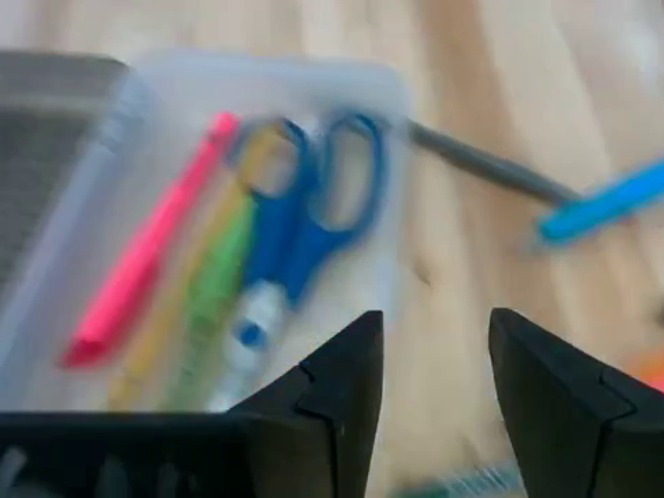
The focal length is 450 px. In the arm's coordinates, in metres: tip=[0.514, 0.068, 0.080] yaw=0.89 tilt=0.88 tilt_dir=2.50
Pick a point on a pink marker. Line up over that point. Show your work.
Pink marker: at (121, 298)
Where the gripper would land: (436, 401)
Gap right in the image ≈ -0.126 m
Gap up in the image ≈ 0.038 m
Image right, in the arm's axes = (cos(yaw), sin(yaw)) = (cos(0.89), sin(0.89)) = (0.629, 0.777)
Image up, in the arm's axes = (-sin(yaw), cos(yaw)) = (-0.777, 0.629)
Move = gap right × image right + gap up × image up = -0.126 × (0.629, 0.777) + 0.038 × (-0.777, 0.629) = (-0.109, -0.074) m
New position = tip + move = (0.514, 0.068) + (-0.109, -0.074) = (0.405, -0.006) m
Distance to move = √((-0.109)² + (-0.074)²) = 0.132 m
Lined up to begin with (within 0.02 m)? 0.132 ≥ 0.02, so no
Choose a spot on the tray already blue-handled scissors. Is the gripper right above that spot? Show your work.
Tray already blue-handled scissors: at (295, 241)
Where the gripper would land: (436, 401)
Gap right in the image ≈ -0.057 m
Gap up in the image ≈ 0.064 m
Image right, in the arm's axes = (cos(yaw), sin(yaw)) = (cos(0.89), sin(0.89)) = (0.629, 0.777)
Image up, in the arm's axes = (-sin(yaw), cos(yaw)) = (-0.777, 0.629)
Move = gap right × image right + gap up × image up = -0.057 × (0.629, 0.777) + 0.064 × (-0.777, 0.629) = (-0.086, -0.004) m
New position = tip + move = (0.514, 0.068) + (-0.086, -0.004) = (0.428, 0.064) m
Distance to move = √((-0.086)² + (-0.004)²) = 0.086 m
Lined up (within 0.02 m)? 0.086 ≥ 0.02, so no
